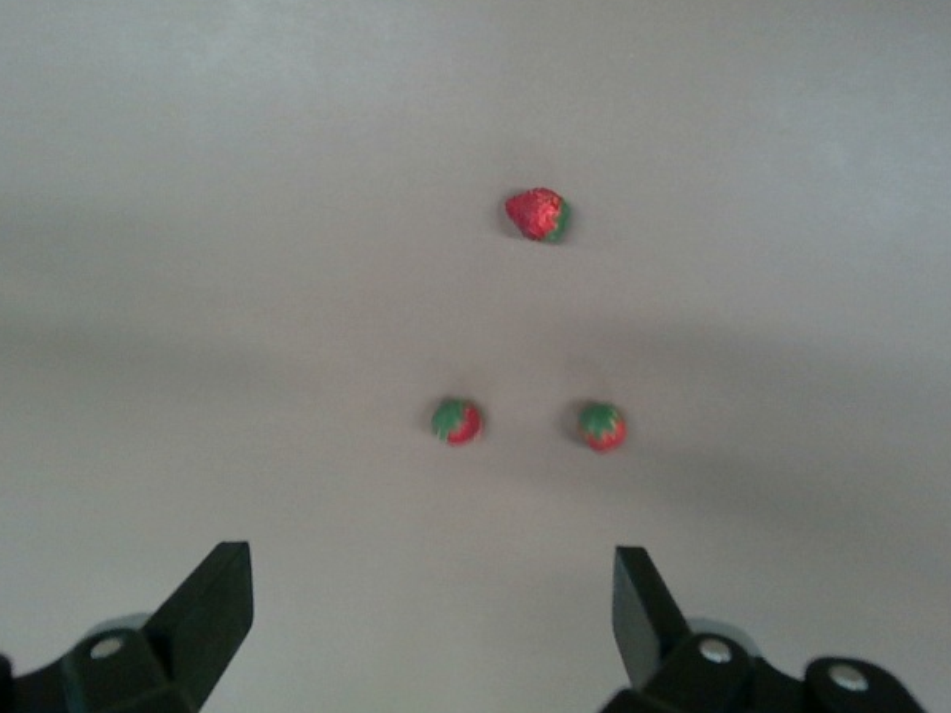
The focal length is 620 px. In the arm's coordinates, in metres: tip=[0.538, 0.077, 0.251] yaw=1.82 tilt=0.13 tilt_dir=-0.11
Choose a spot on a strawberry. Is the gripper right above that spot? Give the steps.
Strawberry: at (536, 212)
Spot straight below the gripper: (476, 336)
Offset right in the picture ≈ 0.038 m
Offset up in the picture ≈ 0.081 m
Picture right, in the arm's axes = (cos(yaw), sin(yaw)) = (cos(1.82), sin(1.82)) = (-0.247, 0.969)
Picture up, in the arm's axes = (-sin(yaw), cos(yaw)) = (-0.969, -0.247)
Move = offset right × picture right + offset up × picture up = 0.038 × (-0.247, 0.969) + 0.081 × (-0.969, -0.247) = (-0.088, 0.017) m
New position = tip + move = (0.538, 0.077) + (-0.088, 0.017) = (0.450, 0.094) m
Length of the move = √((-0.088)² + 0.017²) = 0.090 m
Lined up (within 0.02 m)? 0.090 ≥ 0.02, so no
